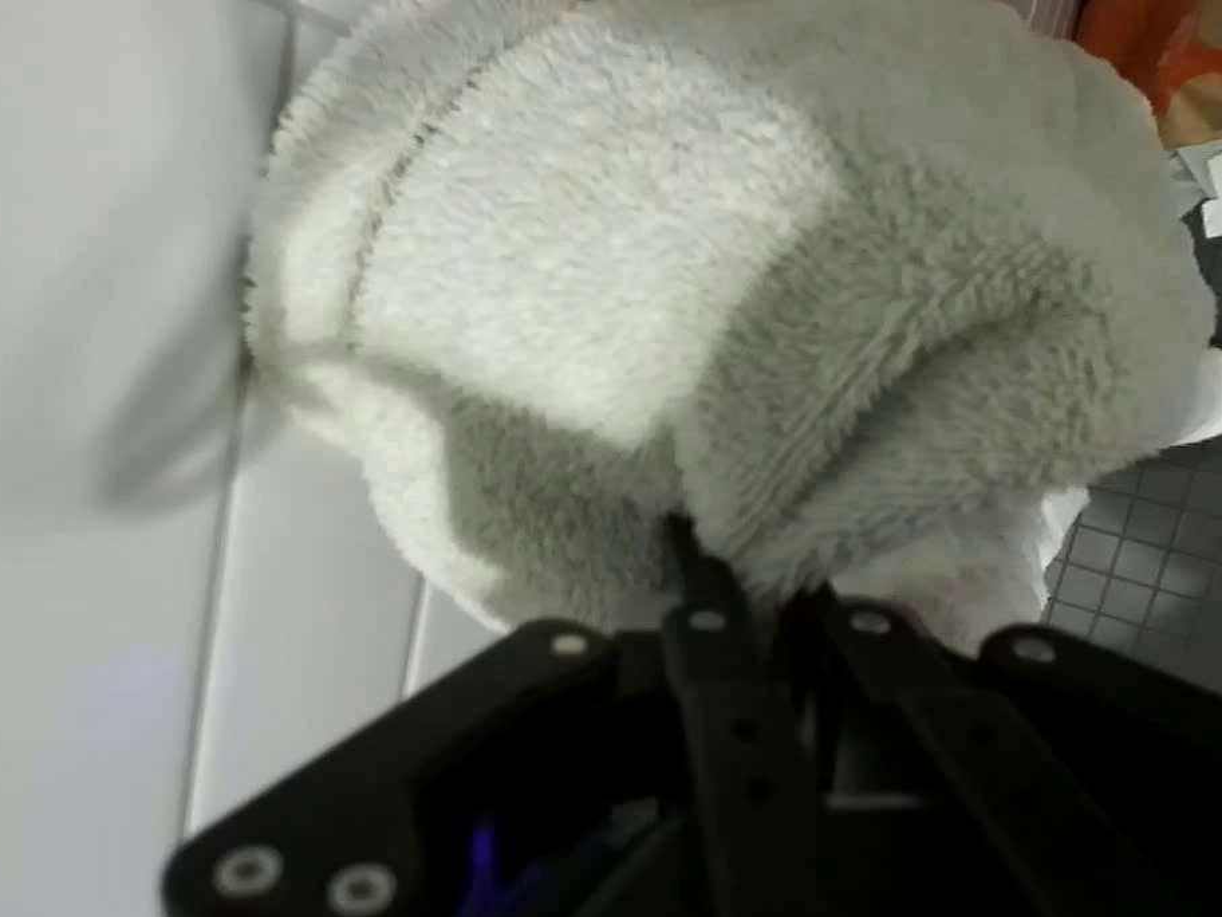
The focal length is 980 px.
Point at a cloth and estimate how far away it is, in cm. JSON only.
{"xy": [716, 259], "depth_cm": 14.2}
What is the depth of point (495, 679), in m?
0.11
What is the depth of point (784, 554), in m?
0.14
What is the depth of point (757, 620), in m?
0.14
